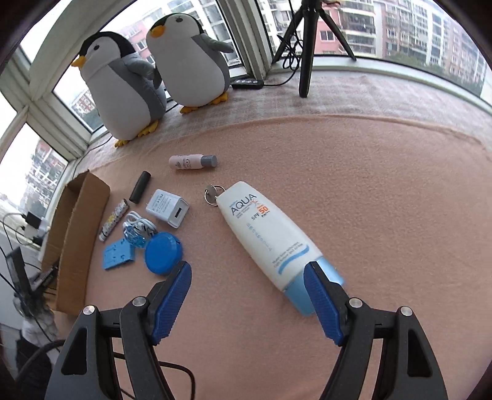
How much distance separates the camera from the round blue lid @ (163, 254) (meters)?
0.190 meters
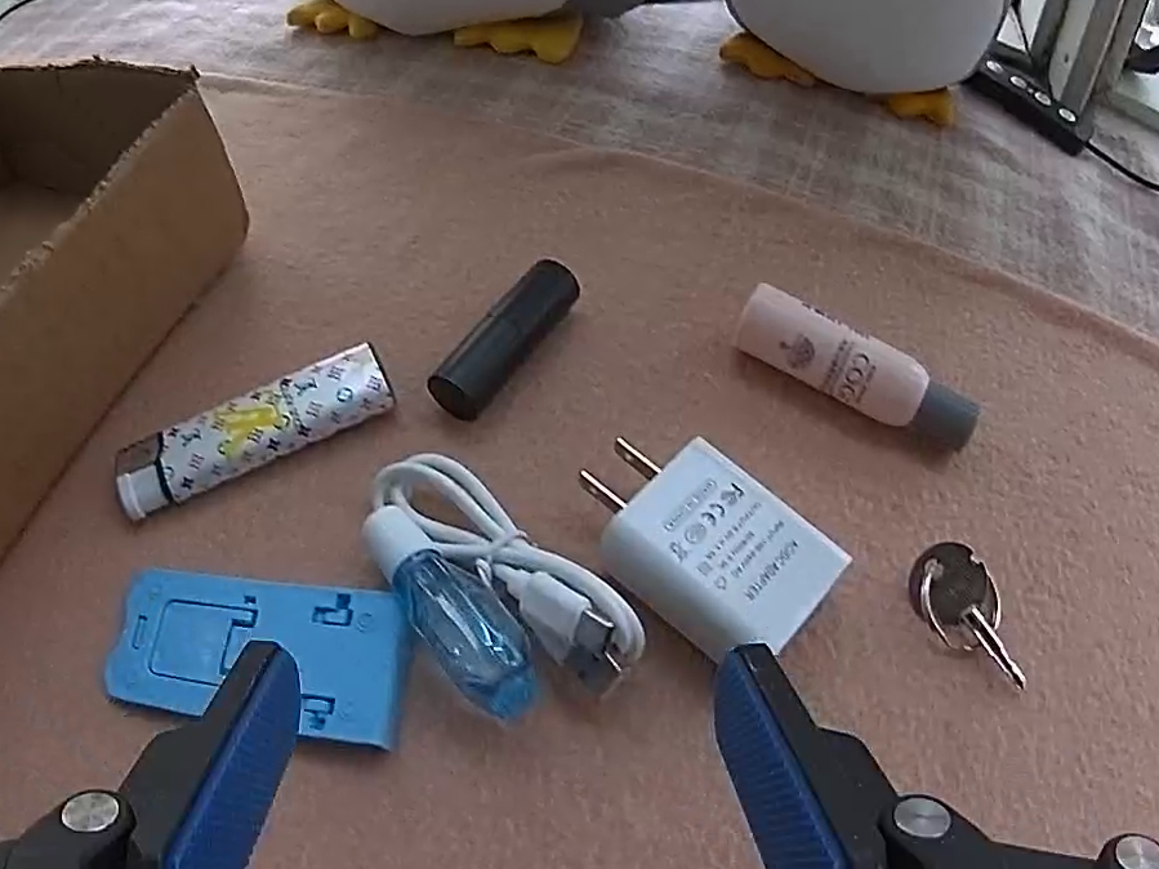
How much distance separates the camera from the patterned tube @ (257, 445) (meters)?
0.206 meters
